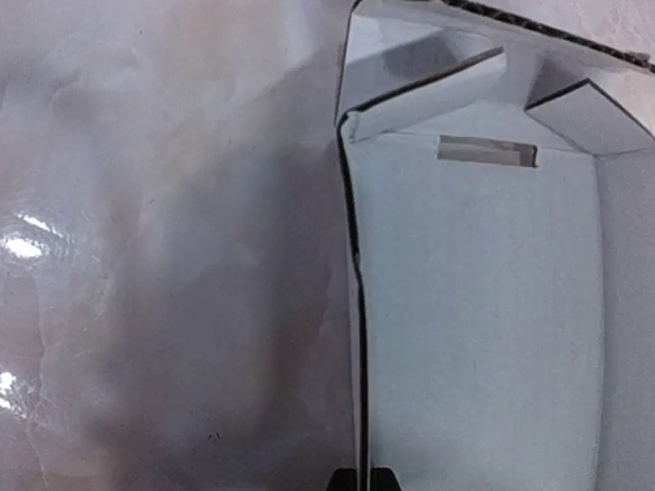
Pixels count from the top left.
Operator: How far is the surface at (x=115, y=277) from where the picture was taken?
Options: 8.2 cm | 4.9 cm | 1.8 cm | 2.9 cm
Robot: 8.2 cm
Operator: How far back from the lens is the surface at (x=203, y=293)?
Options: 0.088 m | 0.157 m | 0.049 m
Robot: 0.088 m
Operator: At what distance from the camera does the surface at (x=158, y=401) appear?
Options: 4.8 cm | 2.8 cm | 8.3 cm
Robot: 8.3 cm
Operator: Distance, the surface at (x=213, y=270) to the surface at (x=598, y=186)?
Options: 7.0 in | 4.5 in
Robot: 4.5 in
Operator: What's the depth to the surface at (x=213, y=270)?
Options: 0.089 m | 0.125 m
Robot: 0.089 m
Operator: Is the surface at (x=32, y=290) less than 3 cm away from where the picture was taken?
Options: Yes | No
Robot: No
